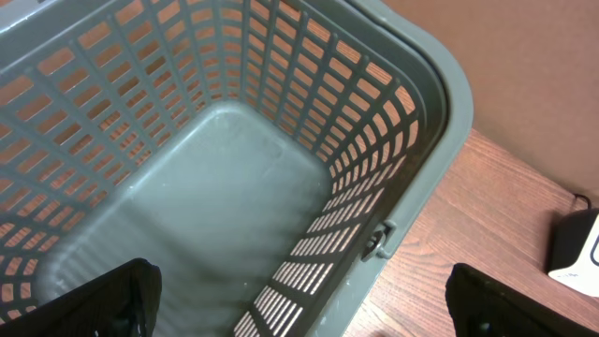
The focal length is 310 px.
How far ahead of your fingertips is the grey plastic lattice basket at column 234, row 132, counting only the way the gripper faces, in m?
0.371
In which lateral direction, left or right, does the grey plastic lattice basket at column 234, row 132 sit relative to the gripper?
left
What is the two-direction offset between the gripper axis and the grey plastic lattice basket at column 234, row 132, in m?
0.101 to the left / 0.082 down
